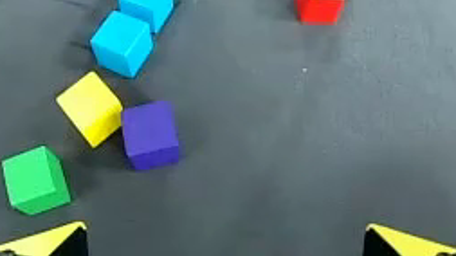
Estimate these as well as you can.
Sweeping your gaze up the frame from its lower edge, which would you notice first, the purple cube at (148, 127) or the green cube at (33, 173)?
The green cube.

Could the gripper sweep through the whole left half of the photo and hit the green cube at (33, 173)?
Yes.

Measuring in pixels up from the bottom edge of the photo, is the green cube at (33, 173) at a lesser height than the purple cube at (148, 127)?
Yes.

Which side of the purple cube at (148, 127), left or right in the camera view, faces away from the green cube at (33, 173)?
Right.

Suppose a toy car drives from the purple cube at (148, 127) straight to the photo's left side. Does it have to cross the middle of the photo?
No.

